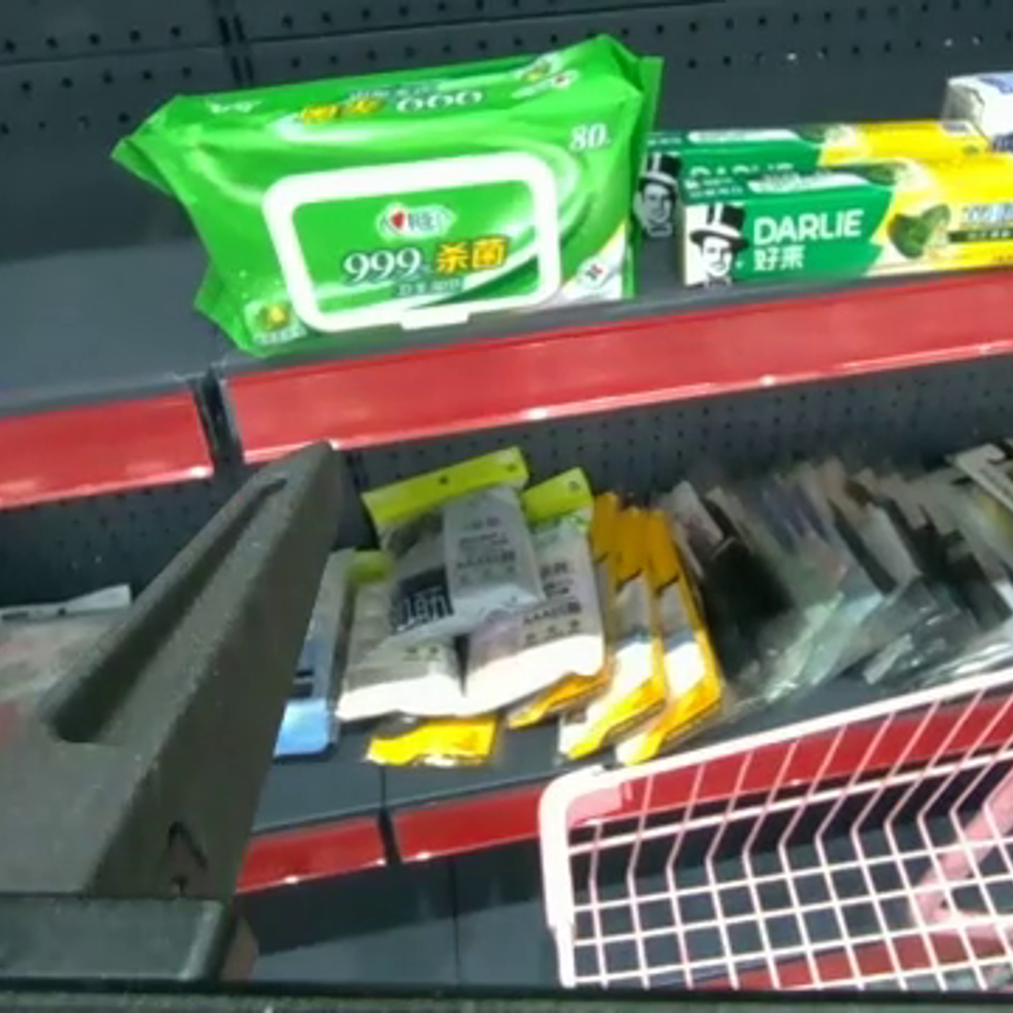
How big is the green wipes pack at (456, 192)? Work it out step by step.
True size ≈ 17.9 cm
Endpoints: (197, 229), (635, 167)
Size in the image = √((635 − 197)² + (229 − 167)²) = 442 px
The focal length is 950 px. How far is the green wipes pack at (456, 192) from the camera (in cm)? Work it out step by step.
Depth = focal length × true size ÷ size in the image = 950 × 17.9 ÷ 442 = 38.5 cm
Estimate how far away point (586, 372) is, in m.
0.449
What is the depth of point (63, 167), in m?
0.600
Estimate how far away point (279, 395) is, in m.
0.428
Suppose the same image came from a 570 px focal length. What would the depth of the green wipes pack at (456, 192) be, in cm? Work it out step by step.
Depth = focal length × true size ÷ size in the image = 570 × 17.9 ÷ 442 = 23.1 cm
